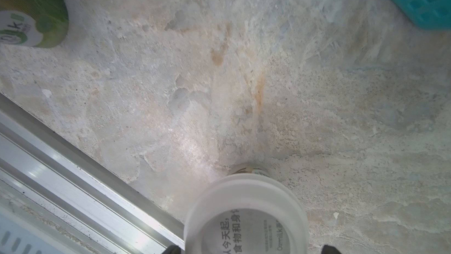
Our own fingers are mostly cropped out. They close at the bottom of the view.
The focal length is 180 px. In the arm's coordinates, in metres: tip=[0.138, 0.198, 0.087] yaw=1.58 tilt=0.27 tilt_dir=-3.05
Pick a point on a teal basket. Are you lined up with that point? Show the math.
Teal basket: pixel (443, 1)
Where the gripper would land: (252, 249)
Gap right in the picture ≈ 0.106 m
Gap up in the picture ≈ 0.124 m
Picture right, in the arm's axes = (cos(yaw), sin(yaw)) = (cos(1.58), sin(1.58)) = (-0.009, 1.000)
Picture up, in the arm's axes = (-sin(yaw), cos(yaw)) = (-1.000, -0.009)
Move = gap right * picture right + gap up * picture up = 0.106 * (-0.009, 1.000) + 0.124 * (-1.000, -0.009) = (-0.125, 0.105) m
Goal = tip + move = (0.138, 0.198) + (-0.125, 0.105) = (0.013, 0.303) m
Length of the move = sqrt((-0.125)^2 + 0.105^2) = 0.163 m
Lined up (within 0.02 m)? 0.163 >= 0.02, so no
